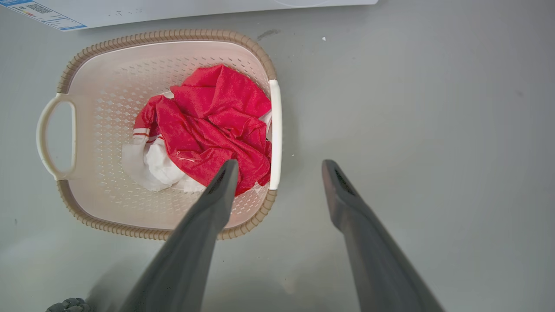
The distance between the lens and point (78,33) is 453 mm.
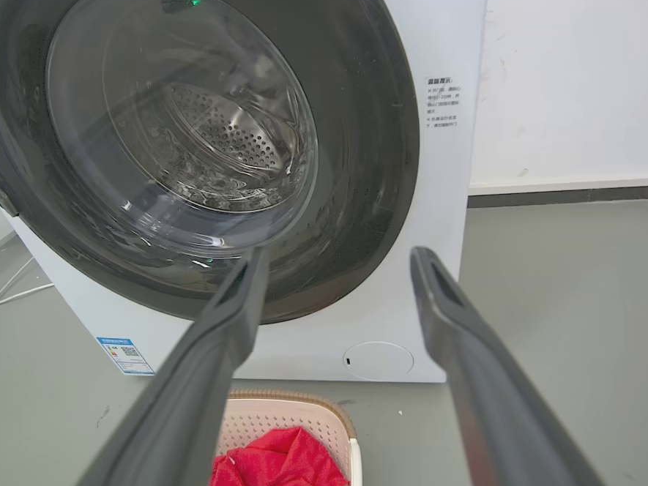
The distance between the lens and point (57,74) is 368 mm.
